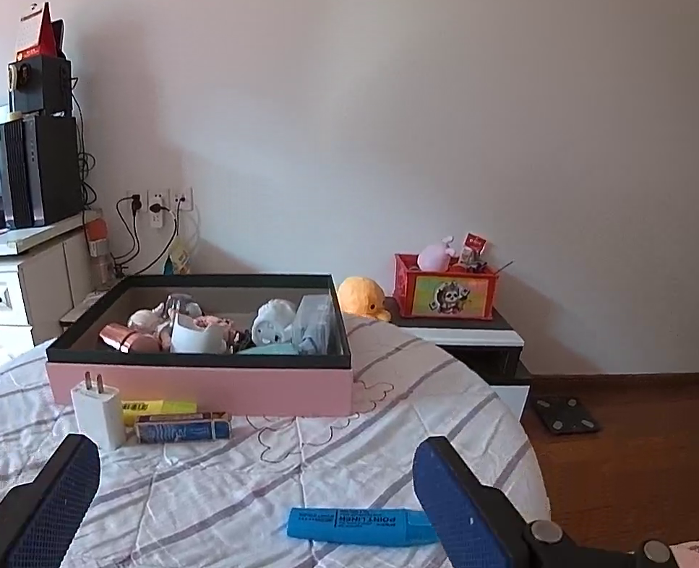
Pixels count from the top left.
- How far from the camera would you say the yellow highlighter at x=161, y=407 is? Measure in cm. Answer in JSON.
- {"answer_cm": 34.3}
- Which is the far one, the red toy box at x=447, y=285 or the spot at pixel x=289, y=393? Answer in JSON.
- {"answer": "red toy box at x=447, y=285"}
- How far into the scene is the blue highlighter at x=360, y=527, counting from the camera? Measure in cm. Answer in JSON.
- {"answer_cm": 24.3}
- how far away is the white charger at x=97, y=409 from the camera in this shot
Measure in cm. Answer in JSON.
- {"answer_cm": 29.2}
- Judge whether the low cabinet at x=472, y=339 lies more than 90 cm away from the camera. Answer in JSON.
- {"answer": true}
